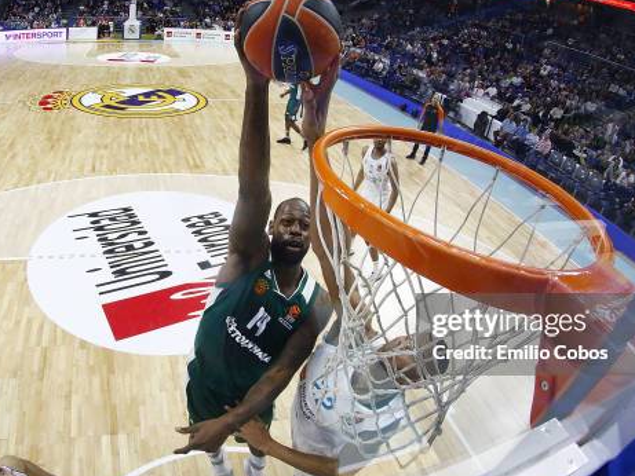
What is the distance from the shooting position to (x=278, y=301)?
2100mm

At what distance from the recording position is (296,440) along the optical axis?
228cm

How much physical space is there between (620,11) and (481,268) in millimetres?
12735

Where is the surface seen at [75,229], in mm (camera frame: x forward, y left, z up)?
(6059, 2560, 94)

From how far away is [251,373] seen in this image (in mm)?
2205

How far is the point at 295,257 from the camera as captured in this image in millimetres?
2100

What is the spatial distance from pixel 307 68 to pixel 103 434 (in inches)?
110

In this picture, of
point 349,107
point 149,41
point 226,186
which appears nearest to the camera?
point 226,186

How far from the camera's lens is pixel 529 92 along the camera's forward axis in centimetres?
1206

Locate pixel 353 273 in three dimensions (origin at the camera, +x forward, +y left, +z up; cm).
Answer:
(191, -12, -12)

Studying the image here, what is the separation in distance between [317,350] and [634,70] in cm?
977

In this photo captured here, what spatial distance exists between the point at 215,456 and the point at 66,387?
1.61 metres

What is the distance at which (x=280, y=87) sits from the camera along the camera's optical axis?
43.9ft

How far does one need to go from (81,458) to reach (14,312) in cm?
187

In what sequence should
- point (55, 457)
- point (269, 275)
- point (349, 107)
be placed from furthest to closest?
1. point (349, 107)
2. point (55, 457)
3. point (269, 275)

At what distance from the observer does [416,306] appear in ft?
5.58

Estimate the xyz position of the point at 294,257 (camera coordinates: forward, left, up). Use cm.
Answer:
(210, 9, -7)

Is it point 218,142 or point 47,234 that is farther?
point 218,142

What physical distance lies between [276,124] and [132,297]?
6119mm

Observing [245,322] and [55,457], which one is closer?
[245,322]

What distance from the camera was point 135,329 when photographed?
4575 millimetres

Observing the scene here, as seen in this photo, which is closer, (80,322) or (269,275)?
(269,275)

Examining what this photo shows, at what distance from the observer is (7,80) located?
12.5 meters
